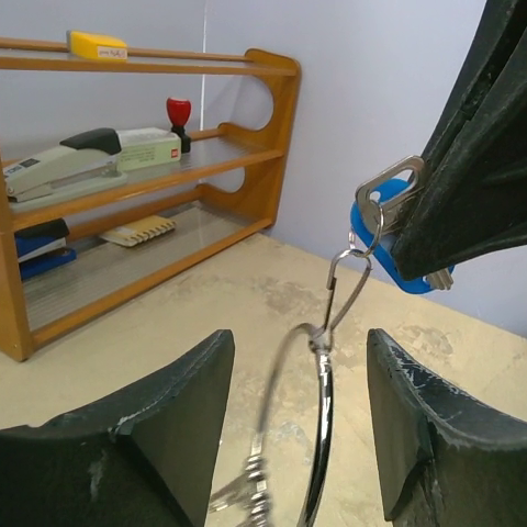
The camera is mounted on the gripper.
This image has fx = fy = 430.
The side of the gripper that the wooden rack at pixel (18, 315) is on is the left.
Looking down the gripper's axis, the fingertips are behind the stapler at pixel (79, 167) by 12.0 inches.
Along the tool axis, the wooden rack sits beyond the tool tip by 6.4 inches.
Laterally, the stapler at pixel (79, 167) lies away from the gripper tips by 9.8 inches left.
